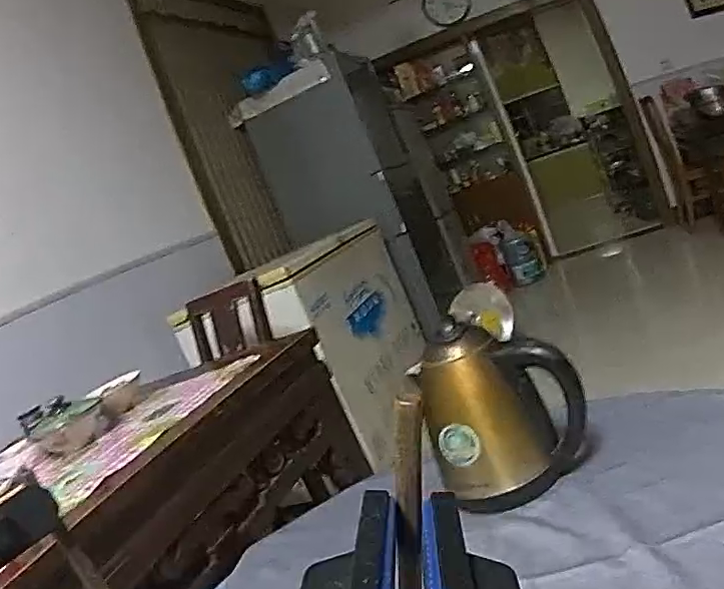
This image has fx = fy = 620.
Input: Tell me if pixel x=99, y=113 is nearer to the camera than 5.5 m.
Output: Yes
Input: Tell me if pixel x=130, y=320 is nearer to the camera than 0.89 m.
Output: No
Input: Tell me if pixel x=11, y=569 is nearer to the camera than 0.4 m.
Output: No
